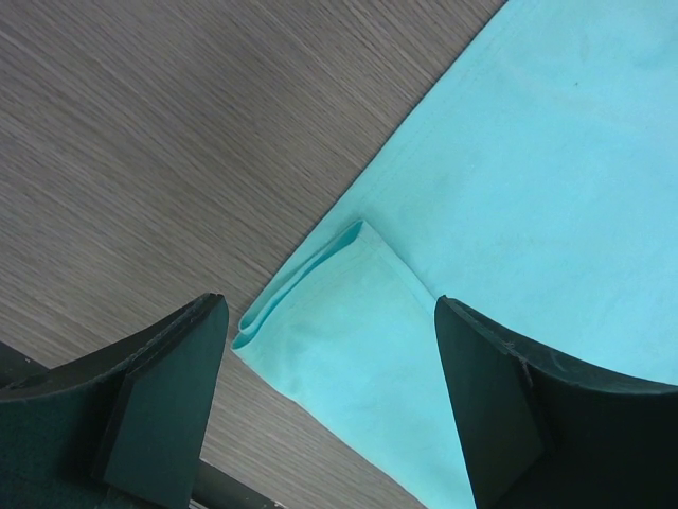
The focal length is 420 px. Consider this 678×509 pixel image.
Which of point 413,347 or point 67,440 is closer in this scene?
point 67,440

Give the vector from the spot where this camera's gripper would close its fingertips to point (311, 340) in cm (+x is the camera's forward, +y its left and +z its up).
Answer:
(10.2, 1.4, -3.2)

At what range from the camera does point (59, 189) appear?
0.220m

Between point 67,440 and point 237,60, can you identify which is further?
point 237,60

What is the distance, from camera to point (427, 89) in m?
0.242

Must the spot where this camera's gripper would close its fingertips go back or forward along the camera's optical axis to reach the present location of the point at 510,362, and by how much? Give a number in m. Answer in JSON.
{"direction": "back", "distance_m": 0.063}

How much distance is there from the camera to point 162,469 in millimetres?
94

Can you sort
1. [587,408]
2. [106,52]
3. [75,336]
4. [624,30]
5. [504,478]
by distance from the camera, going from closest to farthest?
1. [587,408]
2. [504,478]
3. [106,52]
4. [75,336]
5. [624,30]

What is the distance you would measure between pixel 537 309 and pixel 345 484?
173mm

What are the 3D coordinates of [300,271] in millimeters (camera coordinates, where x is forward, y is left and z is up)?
(247, 24, -9)

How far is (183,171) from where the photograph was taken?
228 millimetres

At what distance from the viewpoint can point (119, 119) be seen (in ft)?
0.718

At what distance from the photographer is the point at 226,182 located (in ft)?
0.764

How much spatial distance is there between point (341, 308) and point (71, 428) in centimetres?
19.6

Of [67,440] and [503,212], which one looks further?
[503,212]

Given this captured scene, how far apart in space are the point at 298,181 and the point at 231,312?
8.6 cm

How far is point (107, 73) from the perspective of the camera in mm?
214

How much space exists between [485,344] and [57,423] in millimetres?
86

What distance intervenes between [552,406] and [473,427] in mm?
44

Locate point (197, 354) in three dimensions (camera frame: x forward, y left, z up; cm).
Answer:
(11.7, 4.0, -2.8)

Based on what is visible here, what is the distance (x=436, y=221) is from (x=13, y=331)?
25.0 centimetres

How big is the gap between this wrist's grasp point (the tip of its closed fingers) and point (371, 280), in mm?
107

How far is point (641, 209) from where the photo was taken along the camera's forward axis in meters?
0.277

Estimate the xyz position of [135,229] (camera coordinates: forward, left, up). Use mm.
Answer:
(229, 114, 15)

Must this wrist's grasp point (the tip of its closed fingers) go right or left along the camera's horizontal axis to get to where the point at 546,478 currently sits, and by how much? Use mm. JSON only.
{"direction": "right", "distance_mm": 41}

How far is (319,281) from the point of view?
248 millimetres

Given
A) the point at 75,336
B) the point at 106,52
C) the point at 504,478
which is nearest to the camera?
the point at 504,478
